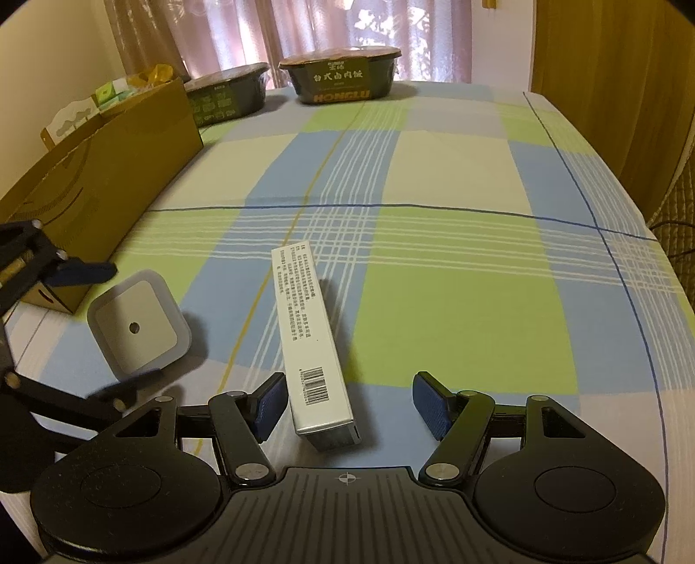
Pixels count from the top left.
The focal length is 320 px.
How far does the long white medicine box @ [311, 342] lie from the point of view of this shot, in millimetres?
161 mm
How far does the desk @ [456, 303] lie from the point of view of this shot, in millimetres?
212 mm
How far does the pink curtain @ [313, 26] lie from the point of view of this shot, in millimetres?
1063 mm
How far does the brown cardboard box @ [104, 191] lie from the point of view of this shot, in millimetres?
275 mm
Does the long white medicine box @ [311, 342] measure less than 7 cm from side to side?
yep
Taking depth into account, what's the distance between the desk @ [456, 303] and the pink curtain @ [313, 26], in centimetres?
150.8 cm
